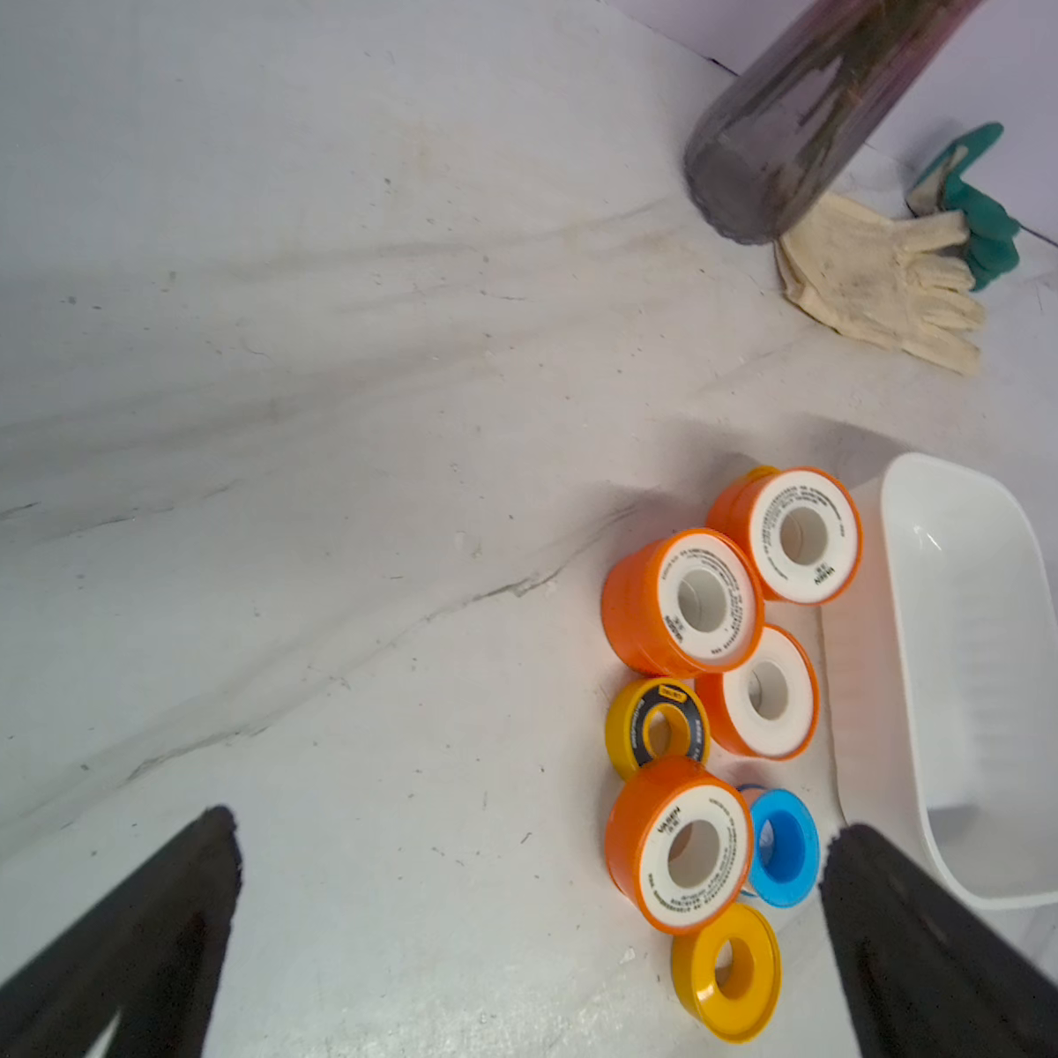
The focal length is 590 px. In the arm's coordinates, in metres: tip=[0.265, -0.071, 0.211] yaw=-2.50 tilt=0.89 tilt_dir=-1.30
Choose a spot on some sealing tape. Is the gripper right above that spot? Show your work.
Sealing tape: pixel (681, 831)
Spot straight below the gripper: (371, 788)
Gap right in the picture ≈ 0.155 m
Gap up in the picture ≈ -0.023 m
Picture right, in the arm's axes = (cos(yaw), sin(yaw)) = (cos(-2.50), sin(-2.50)) = (-0.801, -0.598)
Picture up, in the arm's axes = (-sin(yaw), cos(yaw)) = (0.598, -0.801)
Move = gap right × picture right + gap up × picture up = 0.155 × (-0.801, -0.598) + (-0.023) × (0.598, -0.801) = (-0.138, -0.074) m
Goal = tip + move = (0.265, -0.071) + (-0.138, -0.074) = (0.127, -0.145) m
Length of the move = √((-0.138)² + (-0.074)²) = 0.157 m
Lined up (within 0.02 m)? 0.157 ≥ 0.02, so no
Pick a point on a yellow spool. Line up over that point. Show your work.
Yellow spool: pixel (734, 1001)
Spot straight below the gripper: (371, 788)
Gap right in the picture ≈ 0.183 m
Gap up in the picture ≈ -0.096 m
Picture right, in the arm's axes = (cos(yaw), sin(yaw)) = (cos(-2.50), sin(-2.50)) = (-0.801, -0.598)
Picture up, in the arm's axes = (-sin(yaw), cos(yaw)) = (0.598, -0.801)
Move = gap right × picture right + gap up × picture up = 0.183 × (-0.801, -0.598) + (-0.096) × (0.598, -0.801) = (-0.204, -0.033) m
Goal = tip + move = (0.265, -0.071) + (-0.204, -0.033) = (0.061, -0.104) m
Length of the move = √((-0.204)² + (-0.033)²) = 0.207 m
Lined up to begin with (within 0.02 m)? 0.207 ≥ 0.02, so no
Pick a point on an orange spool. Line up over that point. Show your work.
Orange spool: pixel (681, 597)
Spot straight below the gripper: (371, 788)
Gap right in the picture ≈ 0.154 m
Gap up in the picture ≈ 0.089 m
Picture right, in the arm's axes = (cos(yaw), sin(yaw)) = (cos(-2.50), sin(-2.50)) = (-0.801, -0.598)
Picture up, in the arm's axes = (-sin(yaw), cos(yaw)) = (0.598, -0.801)
Move = gap right × picture right + gap up × picture up = 0.154 × (-0.801, -0.598) + 0.089 × (0.598, -0.801) = (-0.070, -0.163) m
Goal = tip + move = (0.265, -0.071) + (-0.070, -0.163) = (0.195, -0.234) m
Length of the move = √((-0.070)² + (-0.163)²) = 0.177 m
Lined up to begin with (within 0.02 m)? 0.177 ≥ 0.02, so no
